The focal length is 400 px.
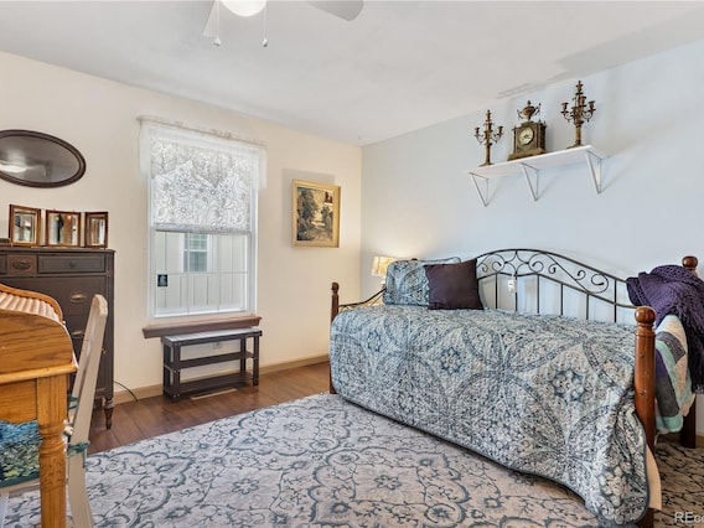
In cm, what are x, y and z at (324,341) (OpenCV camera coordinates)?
(-31, 86, 440)

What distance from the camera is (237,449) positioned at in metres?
2.32

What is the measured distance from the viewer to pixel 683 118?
239cm

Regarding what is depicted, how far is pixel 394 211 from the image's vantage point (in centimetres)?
425

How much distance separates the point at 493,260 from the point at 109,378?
3.02 metres

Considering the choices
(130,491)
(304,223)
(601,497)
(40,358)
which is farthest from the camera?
(304,223)

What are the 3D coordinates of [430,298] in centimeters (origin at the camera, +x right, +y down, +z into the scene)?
(63, 27, 315)

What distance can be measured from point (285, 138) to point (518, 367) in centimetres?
311

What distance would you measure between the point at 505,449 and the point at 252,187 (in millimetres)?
2998

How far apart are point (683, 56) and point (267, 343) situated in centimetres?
387

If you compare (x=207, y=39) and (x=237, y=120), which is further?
(x=237, y=120)

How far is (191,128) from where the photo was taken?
3.37m

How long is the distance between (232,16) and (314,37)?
1.53 feet

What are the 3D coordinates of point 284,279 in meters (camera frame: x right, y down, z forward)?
(-0.69, 0.16, 4.06)

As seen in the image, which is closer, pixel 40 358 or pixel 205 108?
pixel 40 358

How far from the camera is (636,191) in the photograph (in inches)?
101

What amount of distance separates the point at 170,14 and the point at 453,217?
2629mm

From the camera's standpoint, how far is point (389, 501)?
1817mm

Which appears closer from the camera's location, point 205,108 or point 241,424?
point 241,424

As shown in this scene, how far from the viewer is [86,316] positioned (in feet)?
8.51

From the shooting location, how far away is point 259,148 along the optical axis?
3792 millimetres

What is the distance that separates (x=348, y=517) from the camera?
1.70 metres

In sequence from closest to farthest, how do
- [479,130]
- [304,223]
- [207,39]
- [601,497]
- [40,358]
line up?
[40,358], [601,497], [207,39], [479,130], [304,223]
